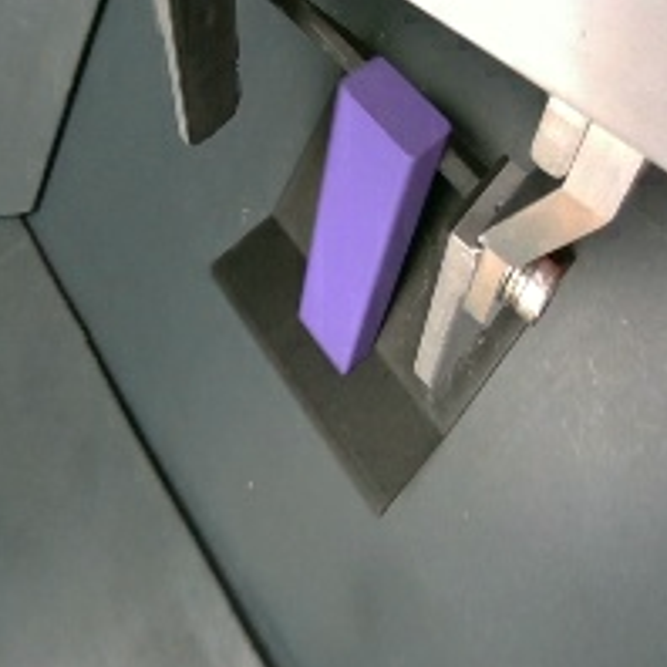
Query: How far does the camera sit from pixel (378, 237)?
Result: 182 millimeters
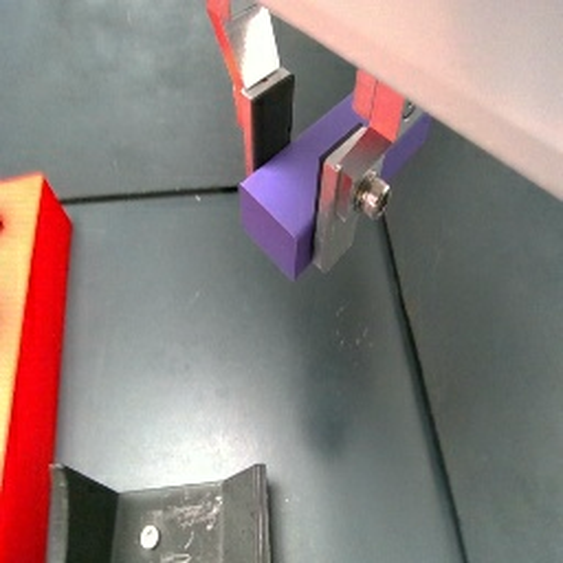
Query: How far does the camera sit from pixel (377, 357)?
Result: 270 millimeters
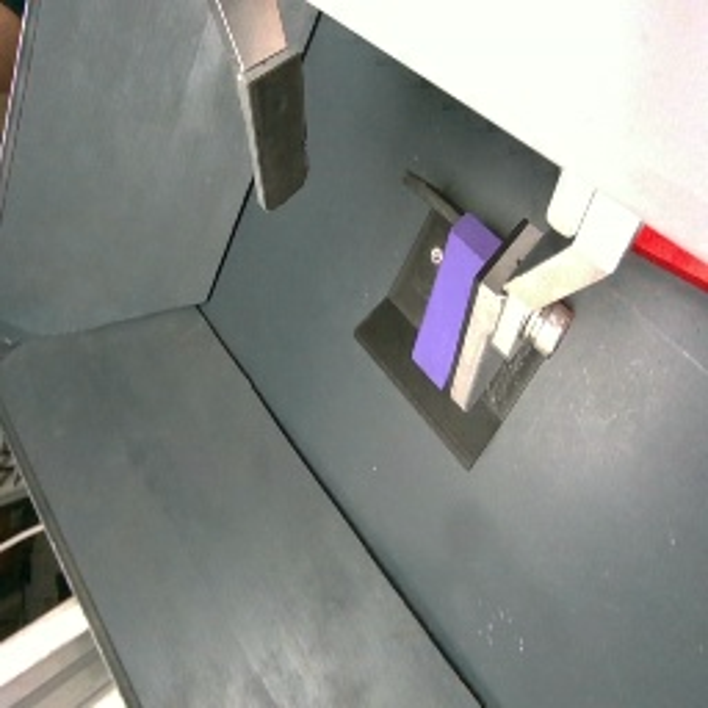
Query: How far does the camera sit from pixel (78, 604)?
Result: 380 millimeters
